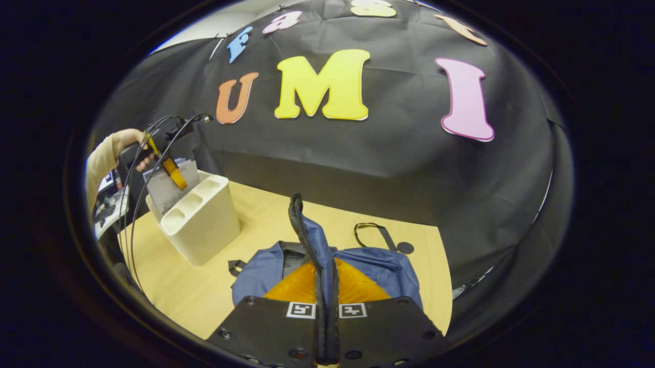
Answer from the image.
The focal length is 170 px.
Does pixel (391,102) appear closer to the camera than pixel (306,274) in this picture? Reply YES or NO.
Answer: NO
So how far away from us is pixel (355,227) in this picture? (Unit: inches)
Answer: 20.5
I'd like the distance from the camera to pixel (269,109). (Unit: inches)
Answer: 22.9
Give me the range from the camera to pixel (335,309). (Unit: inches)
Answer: 2.5
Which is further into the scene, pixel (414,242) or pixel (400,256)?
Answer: pixel (414,242)
